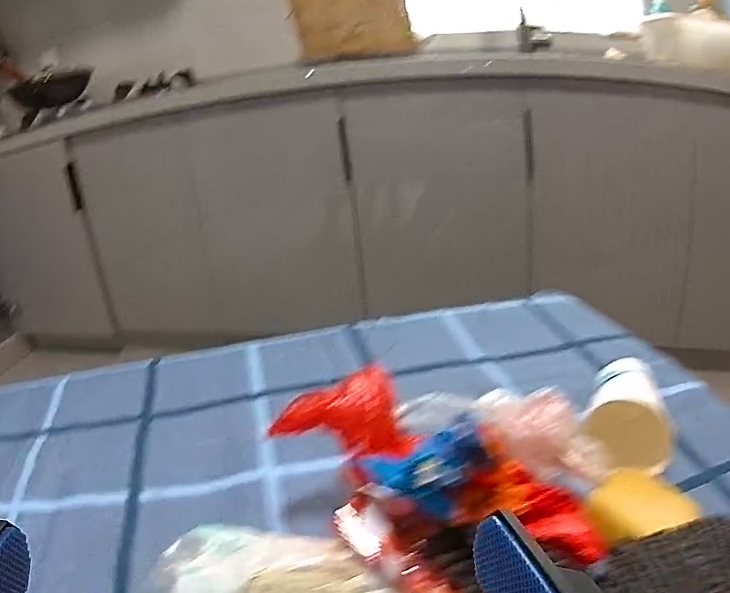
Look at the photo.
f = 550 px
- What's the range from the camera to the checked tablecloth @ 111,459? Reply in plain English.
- I'd say 40 cm.
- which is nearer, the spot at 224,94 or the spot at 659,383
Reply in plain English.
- That would be the spot at 659,383.
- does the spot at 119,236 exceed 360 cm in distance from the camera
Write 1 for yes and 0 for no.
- 0
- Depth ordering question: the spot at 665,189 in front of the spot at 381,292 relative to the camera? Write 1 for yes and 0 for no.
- 1
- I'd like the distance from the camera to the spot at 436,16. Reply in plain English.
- I'd say 162 cm.
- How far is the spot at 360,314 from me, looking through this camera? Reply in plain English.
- The spot at 360,314 sits about 146 cm away.
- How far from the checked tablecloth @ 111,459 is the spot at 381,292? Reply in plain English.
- About 105 cm.
